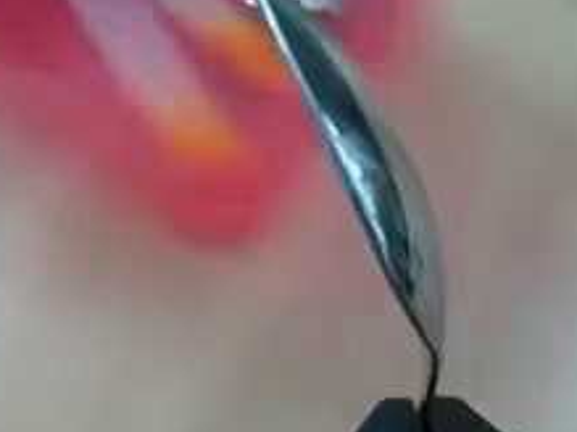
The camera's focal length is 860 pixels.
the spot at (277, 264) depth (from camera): 24.5 cm
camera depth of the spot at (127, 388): 23.3 cm
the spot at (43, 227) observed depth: 25.5 cm
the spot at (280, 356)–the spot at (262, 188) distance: 5.1 cm
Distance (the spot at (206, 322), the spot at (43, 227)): 5.7 cm
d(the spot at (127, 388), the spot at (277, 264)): 5.4 cm
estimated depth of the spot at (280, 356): 23.4 cm
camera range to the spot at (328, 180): 25.6 cm
